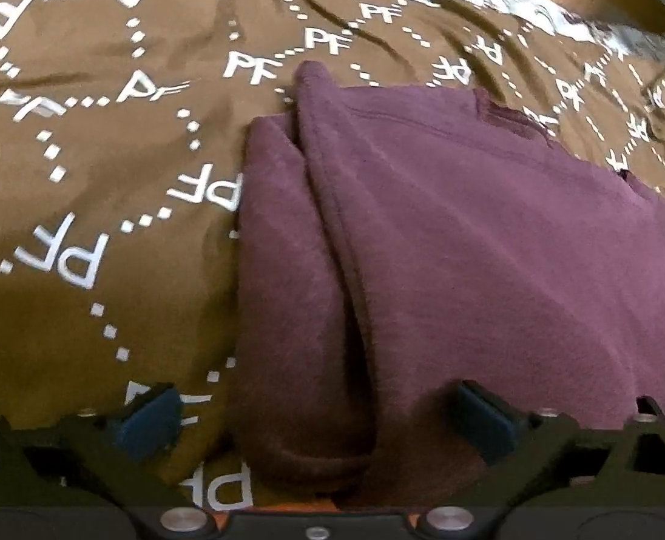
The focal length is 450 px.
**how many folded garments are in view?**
Just one.

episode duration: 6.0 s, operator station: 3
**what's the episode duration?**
The episode duration is 6.0 s.

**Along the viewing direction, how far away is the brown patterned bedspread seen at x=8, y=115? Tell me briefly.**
The camera is 5.4 inches from the brown patterned bedspread seen at x=8, y=115.

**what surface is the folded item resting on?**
It's on a brown fabric with a white letter and dot print, possibly a bedspread.

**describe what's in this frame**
A folded maroon garment lies on a brown cloth printed with white letters and dotted lines, with dark gripper parts along the bottom edge.

